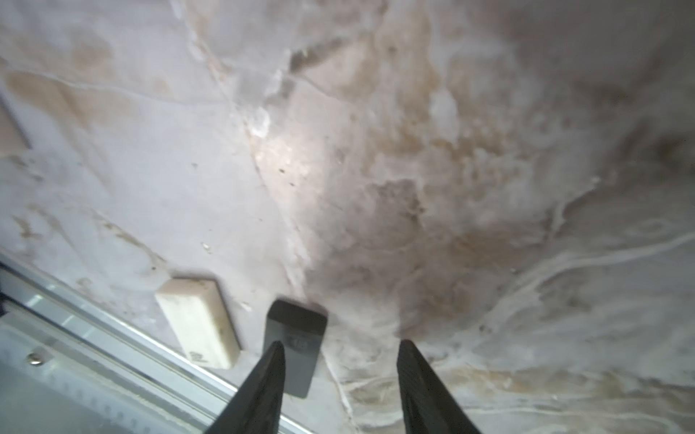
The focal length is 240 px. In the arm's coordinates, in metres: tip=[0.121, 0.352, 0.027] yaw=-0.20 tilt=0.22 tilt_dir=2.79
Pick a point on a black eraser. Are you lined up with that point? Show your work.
Black eraser: pixel (297, 335)
Spot straight below the gripper: (349, 329)
Offset right in the picture ≈ -0.021 m
Offset up in the picture ≈ 0.003 m
Picture right, in the arm's axes = (cos(yaw), sin(yaw)) = (cos(-0.20), sin(-0.20)) = (0.980, -0.199)
Picture up, in the arm's axes = (-sin(yaw), cos(yaw)) = (0.199, 0.980)
Move = offset right * picture right + offset up * picture up = -0.021 * (0.980, -0.199) + 0.003 * (0.199, 0.980) = (-0.020, 0.007) m
Target = tip + move = (0.121, 0.352) + (-0.020, 0.007) = (0.101, 0.359) m
Distance to move = sqrt((-0.020)^2 + 0.007^2) = 0.021 m
Lined up (within 0.02 m)? 0.021 >= 0.02, so no
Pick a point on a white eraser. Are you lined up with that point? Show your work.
White eraser: pixel (199, 323)
Spot straight below the gripper: (349, 329)
Offset right in the picture ≈ -0.066 m
Offset up in the picture ≈ 0.001 m
Picture right, in the arm's axes = (cos(yaw), sin(yaw)) = (cos(-0.20), sin(-0.20)) = (0.980, -0.199)
Picture up, in the arm's axes = (-sin(yaw), cos(yaw)) = (0.199, 0.980)
Move = offset right * picture right + offset up * picture up = -0.066 * (0.980, -0.199) + 0.001 * (0.199, 0.980) = (-0.064, 0.014) m
Target = tip + move = (0.121, 0.352) + (-0.064, 0.014) = (0.057, 0.366) m
Distance to move = sqrt((-0.064)^2 + 0.014^2) = 0.066 m
Lined up (within 0.02 m)? 0.066 >= 0.02, so no
